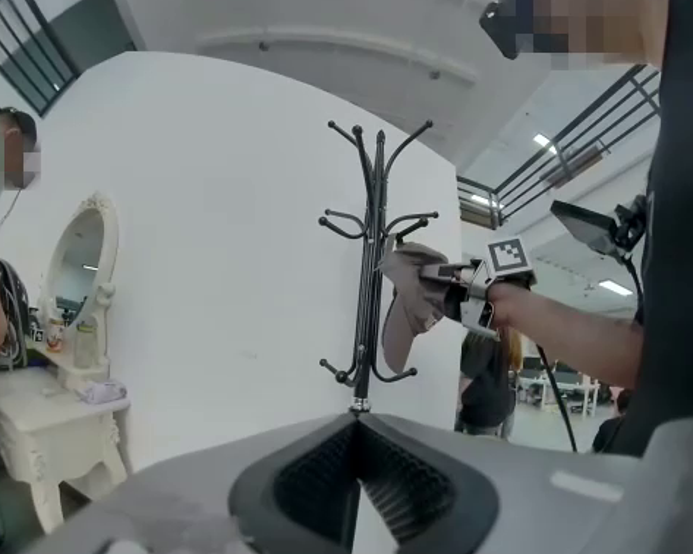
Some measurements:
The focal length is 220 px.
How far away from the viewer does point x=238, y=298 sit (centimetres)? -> 69.6 cm
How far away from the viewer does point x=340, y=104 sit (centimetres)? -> 108.7 cm
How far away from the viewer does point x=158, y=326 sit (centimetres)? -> 60.5 cm
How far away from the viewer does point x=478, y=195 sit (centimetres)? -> 311.2 cm
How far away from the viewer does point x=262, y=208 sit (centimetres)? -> 81.3 cm
